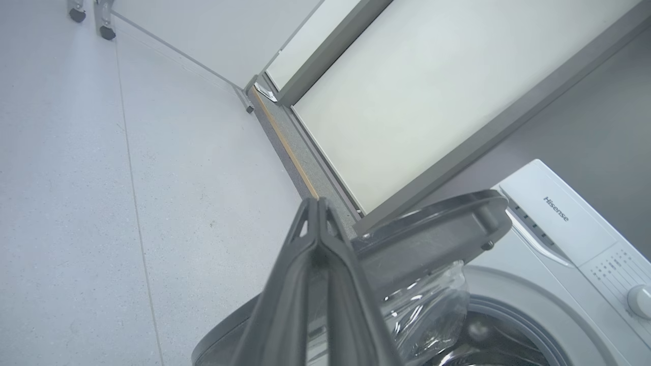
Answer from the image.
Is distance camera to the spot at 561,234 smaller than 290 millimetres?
no
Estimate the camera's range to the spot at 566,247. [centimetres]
about 43 centimetres
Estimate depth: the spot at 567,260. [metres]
about 0.42 metres
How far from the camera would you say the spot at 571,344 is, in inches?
about 16 inches
